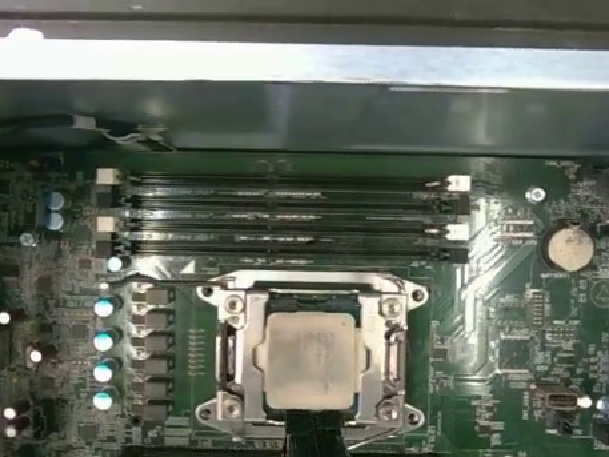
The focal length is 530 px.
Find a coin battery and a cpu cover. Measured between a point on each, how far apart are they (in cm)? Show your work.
Coin battery: at (567, 247), depth ≈ 23.0 cm
Cpu cover: at (232, 359), depth ≈ 23.2 cm
Offset in the image plane ≈ 15.5 cm
Depth offset = 23.2 − 23.0 = 0.2 cm
Distance = √(offset in the image plane² + depth offset²) = √(15.5² + 0.2²) = 15.5 cm
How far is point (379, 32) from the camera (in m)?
0.09
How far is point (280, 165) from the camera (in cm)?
23.5
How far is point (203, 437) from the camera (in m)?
0.24
